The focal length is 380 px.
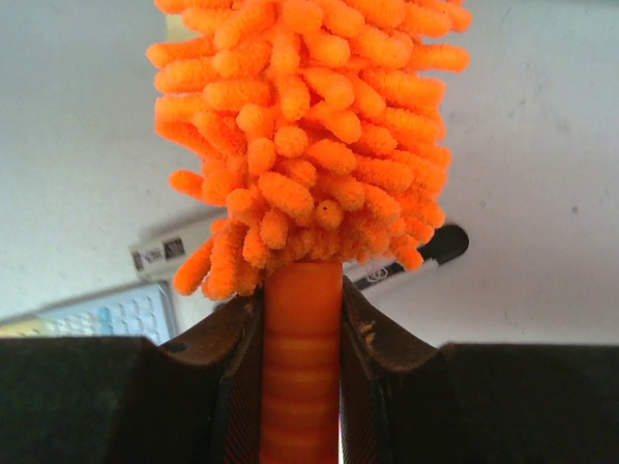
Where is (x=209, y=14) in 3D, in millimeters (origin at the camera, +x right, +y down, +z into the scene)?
(-25, -56, 96)

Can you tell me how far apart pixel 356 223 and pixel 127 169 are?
266 mm

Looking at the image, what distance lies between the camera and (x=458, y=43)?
0.326 m

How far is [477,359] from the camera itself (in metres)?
0.034

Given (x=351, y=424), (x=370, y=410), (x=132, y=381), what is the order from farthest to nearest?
(x=351, y=424) > (x=370, y=410) > (x=132, y=381)

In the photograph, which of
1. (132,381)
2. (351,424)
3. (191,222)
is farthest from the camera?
(191,222)

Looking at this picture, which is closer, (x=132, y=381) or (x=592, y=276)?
(x=132, y=381)

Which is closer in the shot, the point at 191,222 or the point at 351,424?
the point at 351,424

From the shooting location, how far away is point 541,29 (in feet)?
1.079

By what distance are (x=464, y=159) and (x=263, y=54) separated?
10.39 inches

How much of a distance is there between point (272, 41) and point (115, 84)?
0.921 feet

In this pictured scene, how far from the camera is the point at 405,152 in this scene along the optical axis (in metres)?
0.105

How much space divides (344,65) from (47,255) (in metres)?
0.303

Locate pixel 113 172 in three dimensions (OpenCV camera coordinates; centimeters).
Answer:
(-15.8, -5.2, 30.9)

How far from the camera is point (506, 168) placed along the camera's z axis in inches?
12.41

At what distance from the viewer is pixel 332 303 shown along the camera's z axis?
0.352 feet

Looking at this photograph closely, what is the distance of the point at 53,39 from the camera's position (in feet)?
1.049

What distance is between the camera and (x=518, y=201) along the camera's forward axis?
1.025 feet

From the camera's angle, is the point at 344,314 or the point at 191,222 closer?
the point at 344,314

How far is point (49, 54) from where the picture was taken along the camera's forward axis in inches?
12.54

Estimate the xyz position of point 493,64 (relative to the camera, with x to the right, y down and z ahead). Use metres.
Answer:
(0.158, -0.147, 0.325)

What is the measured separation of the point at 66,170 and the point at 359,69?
297mm
